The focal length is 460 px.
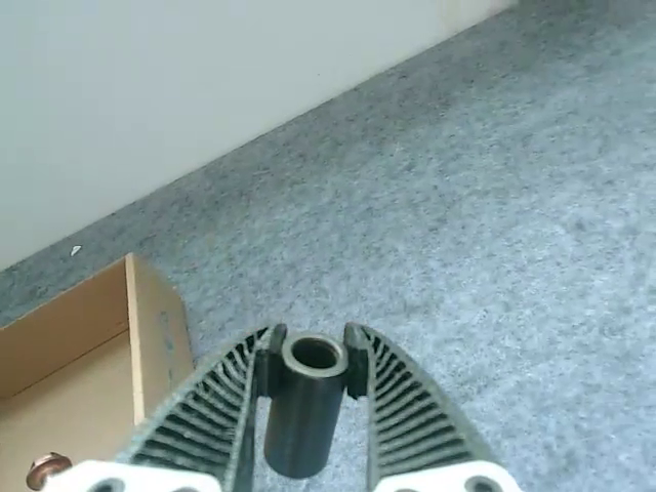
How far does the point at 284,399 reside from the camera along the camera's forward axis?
11.2cm

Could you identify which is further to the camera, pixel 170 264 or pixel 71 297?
pixel 170 264

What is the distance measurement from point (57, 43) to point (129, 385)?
25.8cm

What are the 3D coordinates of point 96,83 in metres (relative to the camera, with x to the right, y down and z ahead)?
(-0.194, -0.130, 0.370)

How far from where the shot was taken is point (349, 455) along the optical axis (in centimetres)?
20.7

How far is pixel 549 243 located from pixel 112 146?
1.177ft

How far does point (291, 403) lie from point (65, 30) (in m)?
0.358

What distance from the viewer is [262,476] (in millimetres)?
216

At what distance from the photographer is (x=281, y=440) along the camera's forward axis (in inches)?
4.67

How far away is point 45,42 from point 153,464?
37.7cm

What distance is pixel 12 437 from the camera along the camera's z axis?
0.951 ft

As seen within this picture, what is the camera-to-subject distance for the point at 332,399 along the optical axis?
0.112 metres

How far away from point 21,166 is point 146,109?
11.8cm

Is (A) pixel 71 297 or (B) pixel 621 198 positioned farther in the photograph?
(A) pixel 71 297

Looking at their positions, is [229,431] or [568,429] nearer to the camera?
[229,431]

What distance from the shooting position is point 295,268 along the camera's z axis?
29.9cm

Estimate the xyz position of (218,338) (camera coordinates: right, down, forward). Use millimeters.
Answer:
(-74, 56, 283)

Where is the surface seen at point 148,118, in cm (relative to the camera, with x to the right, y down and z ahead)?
(-16.5, -11.0, 39.8)

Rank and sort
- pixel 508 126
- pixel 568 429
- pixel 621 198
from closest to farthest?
pixel 568 429 < pixel 621 198 < pixel 508 126

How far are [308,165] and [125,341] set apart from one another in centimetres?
18.5

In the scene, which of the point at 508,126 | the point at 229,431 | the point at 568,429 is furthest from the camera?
the point at 508,126

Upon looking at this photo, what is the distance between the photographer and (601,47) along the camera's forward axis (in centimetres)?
33.4

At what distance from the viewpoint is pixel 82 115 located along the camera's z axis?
0.382 metres
